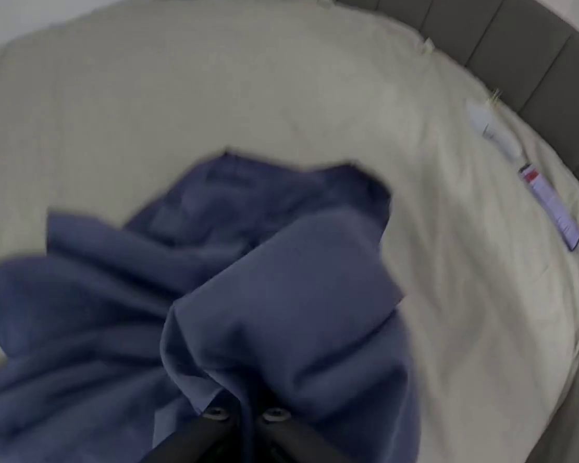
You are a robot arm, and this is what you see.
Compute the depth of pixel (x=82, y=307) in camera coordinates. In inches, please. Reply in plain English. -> Approximately 5.5 inches.
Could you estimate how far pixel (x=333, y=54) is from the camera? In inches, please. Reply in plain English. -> I'd estimate 17.0 inches.
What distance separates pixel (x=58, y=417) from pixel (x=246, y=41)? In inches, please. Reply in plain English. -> Just about 19.9 inches.
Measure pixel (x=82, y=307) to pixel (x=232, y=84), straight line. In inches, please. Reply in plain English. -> About 11.4 inches.
